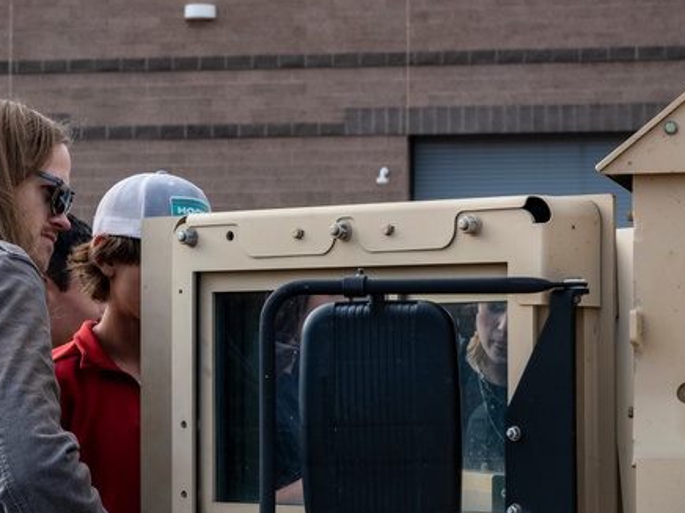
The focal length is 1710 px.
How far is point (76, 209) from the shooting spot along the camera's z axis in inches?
621

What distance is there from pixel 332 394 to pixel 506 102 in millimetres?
13166

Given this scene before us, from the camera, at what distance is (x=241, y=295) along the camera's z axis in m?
3.11

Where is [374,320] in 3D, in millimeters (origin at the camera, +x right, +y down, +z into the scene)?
(46, 94, 2494)

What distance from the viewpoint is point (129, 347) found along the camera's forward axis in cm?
346

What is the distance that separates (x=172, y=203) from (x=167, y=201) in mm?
16

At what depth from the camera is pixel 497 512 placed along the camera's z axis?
9.30 feet

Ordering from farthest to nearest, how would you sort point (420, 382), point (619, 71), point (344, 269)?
1. point (619, 71)
2. point (344, 269)
3. point (420, 382)

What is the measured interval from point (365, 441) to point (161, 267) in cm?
84

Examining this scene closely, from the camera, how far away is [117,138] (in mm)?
15642

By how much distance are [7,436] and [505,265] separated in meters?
0.89

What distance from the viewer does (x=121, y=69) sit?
15.7 meters

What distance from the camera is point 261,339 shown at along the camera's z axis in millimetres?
2664

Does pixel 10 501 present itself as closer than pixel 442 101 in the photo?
Yes

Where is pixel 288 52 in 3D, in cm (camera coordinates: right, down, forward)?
(-49, -184, 1550)

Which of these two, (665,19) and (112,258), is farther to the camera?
(665,19)

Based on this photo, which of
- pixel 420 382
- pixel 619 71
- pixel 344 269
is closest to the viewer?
pixel 420 382

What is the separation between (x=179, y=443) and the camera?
3118 mm

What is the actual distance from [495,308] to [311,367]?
498 mm

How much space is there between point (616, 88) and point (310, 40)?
2.75 metres

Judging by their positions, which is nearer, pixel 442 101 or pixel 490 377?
pixel 490 377

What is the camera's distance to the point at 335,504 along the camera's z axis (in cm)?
250

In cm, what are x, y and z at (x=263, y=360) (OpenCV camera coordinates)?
(-13, 16, 271)
